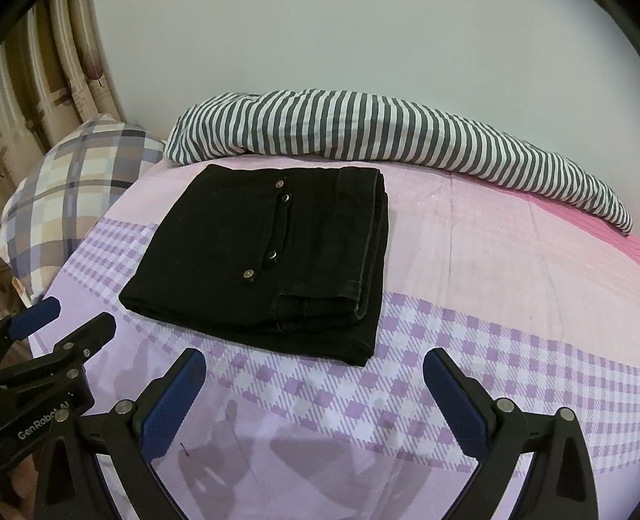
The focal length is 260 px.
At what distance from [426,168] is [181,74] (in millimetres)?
662

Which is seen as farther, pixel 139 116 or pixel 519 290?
pixel 139 116

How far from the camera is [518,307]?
207mm

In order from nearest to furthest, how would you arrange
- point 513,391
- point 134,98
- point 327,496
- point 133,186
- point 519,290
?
point 327,496
point 513,391
point 519,290
point 133,186
point 134,98

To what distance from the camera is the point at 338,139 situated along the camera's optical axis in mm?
351

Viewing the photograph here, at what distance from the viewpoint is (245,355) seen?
0.666 feet

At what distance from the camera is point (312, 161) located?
0.385m

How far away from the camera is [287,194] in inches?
10.20

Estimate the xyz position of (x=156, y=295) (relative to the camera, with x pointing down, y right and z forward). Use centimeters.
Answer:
(3.2, -15.4, 20.9)

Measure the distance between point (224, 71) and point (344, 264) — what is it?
601 millimetres

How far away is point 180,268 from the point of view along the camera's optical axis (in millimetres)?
226

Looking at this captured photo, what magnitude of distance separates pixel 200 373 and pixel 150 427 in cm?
4.3

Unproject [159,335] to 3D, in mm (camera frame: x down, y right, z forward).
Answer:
(73, -160, 215)

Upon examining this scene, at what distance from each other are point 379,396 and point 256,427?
9.7 centimetres

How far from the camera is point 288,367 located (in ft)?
0.641

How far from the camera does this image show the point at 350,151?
1.206ft

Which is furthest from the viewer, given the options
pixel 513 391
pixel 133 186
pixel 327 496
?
pixel 133 186

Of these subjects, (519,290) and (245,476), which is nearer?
(245,476)

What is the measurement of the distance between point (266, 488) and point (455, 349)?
18.8 centimetres

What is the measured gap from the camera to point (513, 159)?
11.74 inches

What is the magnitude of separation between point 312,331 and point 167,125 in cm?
80.9

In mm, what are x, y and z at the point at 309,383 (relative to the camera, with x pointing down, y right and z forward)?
(96, -8, 186)

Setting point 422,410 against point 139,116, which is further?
point 139,116
